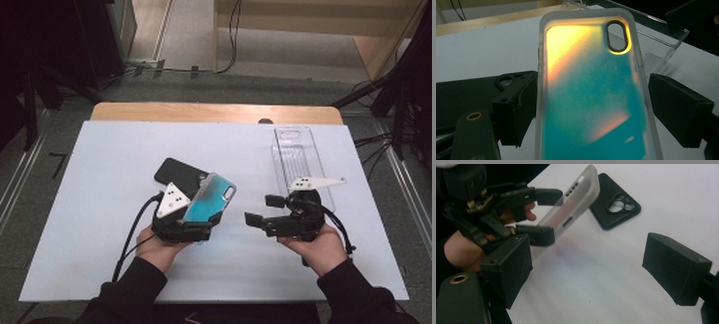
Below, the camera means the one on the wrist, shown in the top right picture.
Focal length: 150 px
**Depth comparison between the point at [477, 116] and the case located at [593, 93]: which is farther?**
That's the case located at [593, 93].

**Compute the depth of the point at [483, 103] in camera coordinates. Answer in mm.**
176 mm or so.

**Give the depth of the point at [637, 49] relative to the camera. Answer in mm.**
89 mm, roughly.

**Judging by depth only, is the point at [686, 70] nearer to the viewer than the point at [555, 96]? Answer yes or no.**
No.

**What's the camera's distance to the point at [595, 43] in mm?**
Its depth is about 96 mm.

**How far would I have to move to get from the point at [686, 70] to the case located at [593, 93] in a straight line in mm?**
Just about 313 mm.

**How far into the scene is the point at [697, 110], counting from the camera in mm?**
About 64 mm from the camera.

